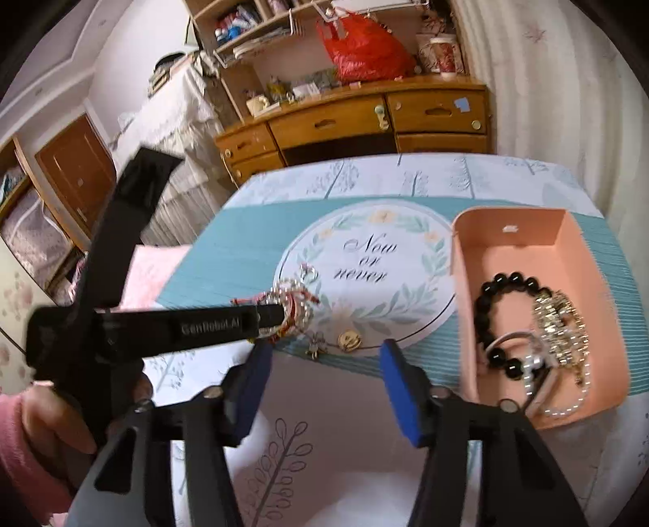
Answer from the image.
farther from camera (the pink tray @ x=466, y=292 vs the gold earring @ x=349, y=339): the gold earring
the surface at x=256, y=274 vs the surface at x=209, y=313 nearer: the surface at x=209, y=313
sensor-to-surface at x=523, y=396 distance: 11.7 cm
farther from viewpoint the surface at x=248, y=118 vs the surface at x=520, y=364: the surface at x=248, y=118
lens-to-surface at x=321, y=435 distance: 15.3 cm
